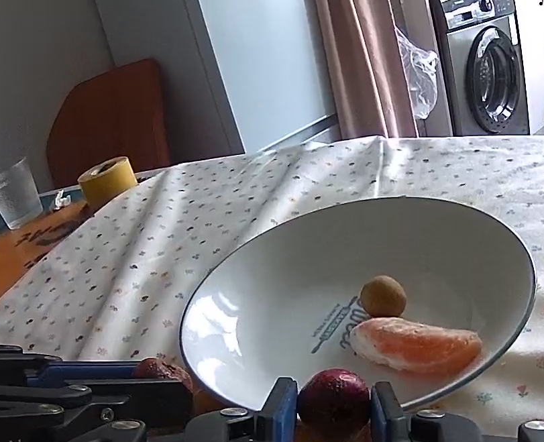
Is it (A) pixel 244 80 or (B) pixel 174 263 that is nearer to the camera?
(B) pixel 174 263

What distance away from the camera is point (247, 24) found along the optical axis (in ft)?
3.75

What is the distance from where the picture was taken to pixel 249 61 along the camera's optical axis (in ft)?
3.81

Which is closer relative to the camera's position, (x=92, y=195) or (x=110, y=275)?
(x=110, y=275)

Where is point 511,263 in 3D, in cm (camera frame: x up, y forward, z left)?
(-2.2, 26.0, -13.5)

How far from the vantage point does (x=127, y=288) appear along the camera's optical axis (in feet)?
1.38

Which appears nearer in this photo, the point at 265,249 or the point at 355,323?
the point at 355,323

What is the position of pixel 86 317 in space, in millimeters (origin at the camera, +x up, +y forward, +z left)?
(-81, 414, 165)

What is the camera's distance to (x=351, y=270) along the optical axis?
343mm

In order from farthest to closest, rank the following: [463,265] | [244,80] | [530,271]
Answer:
[244,80], [463,265], [530,271]

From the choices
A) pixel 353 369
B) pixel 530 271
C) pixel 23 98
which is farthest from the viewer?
pixel 23 98

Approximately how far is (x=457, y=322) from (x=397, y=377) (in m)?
0.05

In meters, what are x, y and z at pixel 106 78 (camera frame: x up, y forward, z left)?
(0.411, 1.347, 0.478)

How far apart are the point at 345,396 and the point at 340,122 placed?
1.30 m

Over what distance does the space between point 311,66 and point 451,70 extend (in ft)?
2.06

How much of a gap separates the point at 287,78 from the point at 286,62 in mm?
40

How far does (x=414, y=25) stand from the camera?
1.56m

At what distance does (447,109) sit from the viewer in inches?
65.55

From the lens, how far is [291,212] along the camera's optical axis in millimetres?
478

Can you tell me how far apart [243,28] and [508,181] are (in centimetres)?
87.9

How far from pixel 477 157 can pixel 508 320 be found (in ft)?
0.98

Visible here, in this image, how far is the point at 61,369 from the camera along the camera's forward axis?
0.615ft

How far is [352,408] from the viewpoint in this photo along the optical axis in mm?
122
